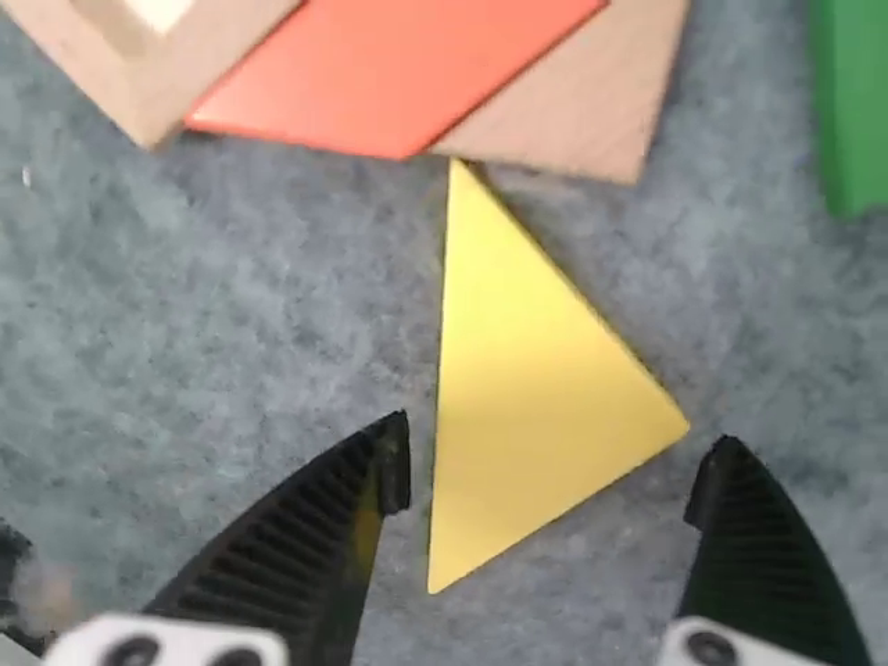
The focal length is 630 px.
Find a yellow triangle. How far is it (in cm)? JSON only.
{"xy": [550, 410], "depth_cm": 12.2}
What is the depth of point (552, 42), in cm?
9.2
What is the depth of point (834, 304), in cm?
11.7
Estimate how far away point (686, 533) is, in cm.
14.3
